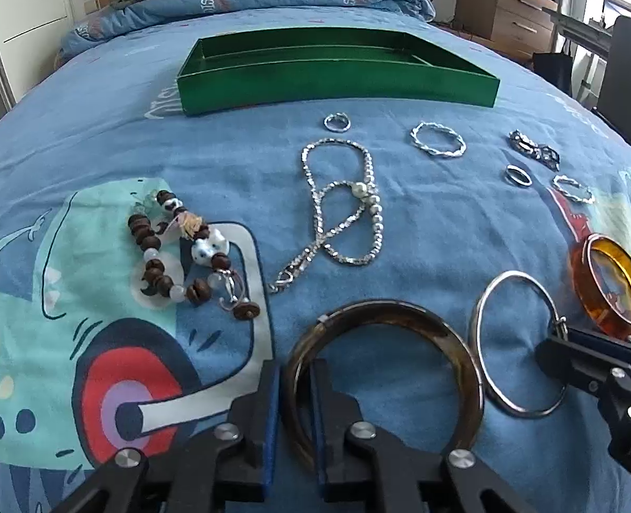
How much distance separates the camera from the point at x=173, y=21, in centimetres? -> about 93 cm
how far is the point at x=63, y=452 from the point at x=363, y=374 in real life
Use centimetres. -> about 13 cm
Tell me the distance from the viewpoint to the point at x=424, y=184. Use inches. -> about 7 in
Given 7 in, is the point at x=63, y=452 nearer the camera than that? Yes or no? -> yes
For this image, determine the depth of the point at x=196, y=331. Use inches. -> about 5 in
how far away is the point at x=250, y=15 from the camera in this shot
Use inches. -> about 30 in
